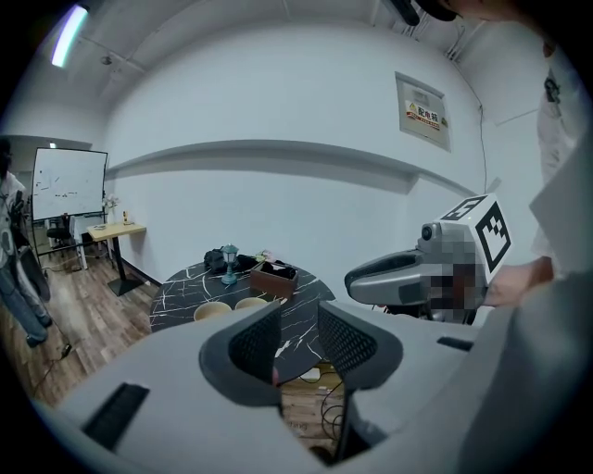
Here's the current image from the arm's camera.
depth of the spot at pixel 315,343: 36.1 centimetres.
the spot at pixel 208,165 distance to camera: 90.5 centimetres.
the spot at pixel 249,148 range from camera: 84.1 centimetres.
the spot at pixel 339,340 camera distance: 6.8 centimetres.
